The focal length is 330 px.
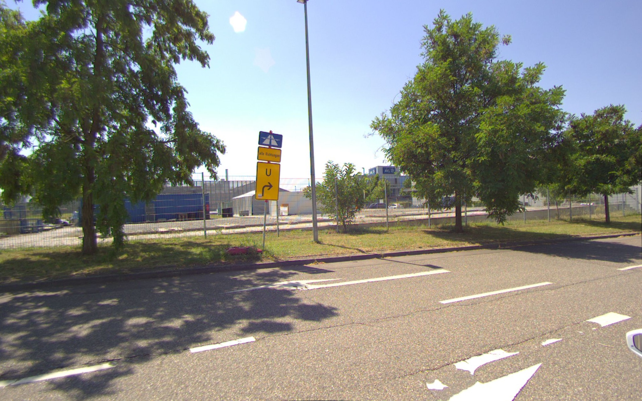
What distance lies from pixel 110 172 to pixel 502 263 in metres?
8.76

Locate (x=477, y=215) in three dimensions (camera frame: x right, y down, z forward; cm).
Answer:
(893, 72, 1912)

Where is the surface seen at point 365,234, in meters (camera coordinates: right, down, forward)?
(1.52, 1.08, 11.73)

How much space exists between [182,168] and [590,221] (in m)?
22.3

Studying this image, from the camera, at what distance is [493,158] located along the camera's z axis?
40.4ft

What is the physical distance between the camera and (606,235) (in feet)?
47.2

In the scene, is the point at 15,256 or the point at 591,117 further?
the point at 591,117

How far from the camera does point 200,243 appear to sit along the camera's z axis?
919 cm

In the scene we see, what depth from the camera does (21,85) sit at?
232 inches

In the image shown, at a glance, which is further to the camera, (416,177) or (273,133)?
(416,177)

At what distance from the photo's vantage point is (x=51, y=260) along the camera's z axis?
6.83m

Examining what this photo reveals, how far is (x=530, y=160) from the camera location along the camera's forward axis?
11.9 m

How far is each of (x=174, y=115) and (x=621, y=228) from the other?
2059 centimetres

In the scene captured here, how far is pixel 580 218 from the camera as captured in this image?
68.6 ft

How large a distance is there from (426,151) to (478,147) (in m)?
3.43

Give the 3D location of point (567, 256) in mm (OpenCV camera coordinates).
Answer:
(6816, 1434, 9194)

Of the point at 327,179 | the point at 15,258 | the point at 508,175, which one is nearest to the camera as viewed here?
the point at 15,258

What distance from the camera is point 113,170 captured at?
20.6 ft

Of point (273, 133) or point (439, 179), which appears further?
point (439, 179)

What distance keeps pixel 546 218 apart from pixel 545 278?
16.2m

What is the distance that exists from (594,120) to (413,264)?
20144mm

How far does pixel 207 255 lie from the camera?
24.7ft

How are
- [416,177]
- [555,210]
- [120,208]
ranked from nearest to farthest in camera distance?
[120,208]
[416,177]
[555,210]
